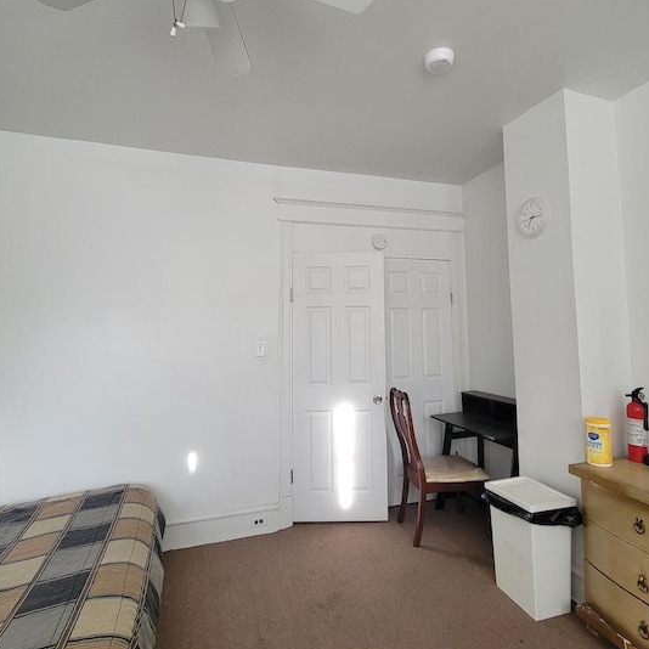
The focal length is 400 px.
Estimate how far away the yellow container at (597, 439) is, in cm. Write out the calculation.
Endpoints: (598, 417), (599, 467)
Real size ≈ 24.3 cm
Size in the image = sqrt((599 - 598)^2 + (467 - 417)^2) = 50 px
Distance from the camera = focal length * real size / size in the image = 400 * 24.3 / 50 = 194.4 cm
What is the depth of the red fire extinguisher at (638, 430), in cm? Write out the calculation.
Endpoints: (636, 388), (638, 463)
Real size ≈ 37.4 cm
Size in the image = sqrt((638 - 636)^2 + (463 - 388)^2) = 75 px
Distance from the camera = focal length * real size / size in the image = 400 * 37.4 / 75 = 199.5 cm
